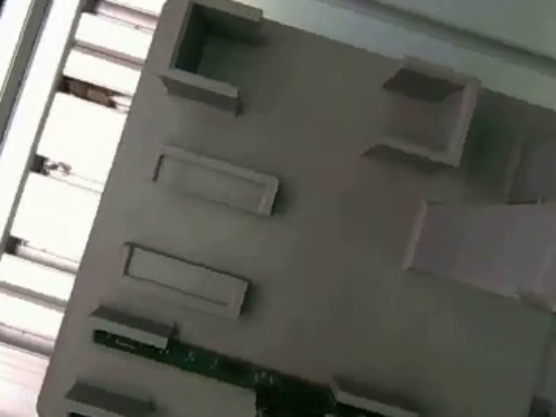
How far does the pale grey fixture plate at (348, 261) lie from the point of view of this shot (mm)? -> Close to 286 millimetres.
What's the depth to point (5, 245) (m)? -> Roughly 0.284 metres.
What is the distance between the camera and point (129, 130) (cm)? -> Roughly 27.9 centimetres from the viewpoint.
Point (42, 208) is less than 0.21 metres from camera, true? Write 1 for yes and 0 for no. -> 0
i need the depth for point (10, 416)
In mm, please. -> Roughly 285 millimetres from the viewpoint.
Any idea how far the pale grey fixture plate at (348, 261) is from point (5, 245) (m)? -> That's roughly 0.160 metres.
